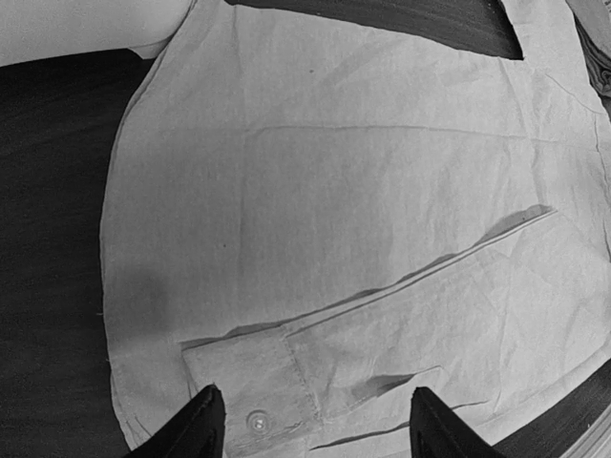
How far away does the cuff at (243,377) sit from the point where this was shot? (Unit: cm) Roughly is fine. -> 17 centimeters
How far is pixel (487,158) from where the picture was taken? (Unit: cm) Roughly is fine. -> 24 centimeters
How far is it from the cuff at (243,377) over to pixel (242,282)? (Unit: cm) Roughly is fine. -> 5 centimeters
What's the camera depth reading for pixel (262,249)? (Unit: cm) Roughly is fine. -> 18 centimeters
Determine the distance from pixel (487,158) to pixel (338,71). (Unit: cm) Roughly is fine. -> 14 centimeters
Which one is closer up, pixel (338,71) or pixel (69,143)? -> pixel (69,143)
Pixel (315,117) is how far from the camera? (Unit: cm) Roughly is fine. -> 20 centimeters
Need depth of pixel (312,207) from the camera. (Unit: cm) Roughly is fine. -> 19 centimeters
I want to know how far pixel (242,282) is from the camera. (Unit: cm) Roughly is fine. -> 17 centimeters
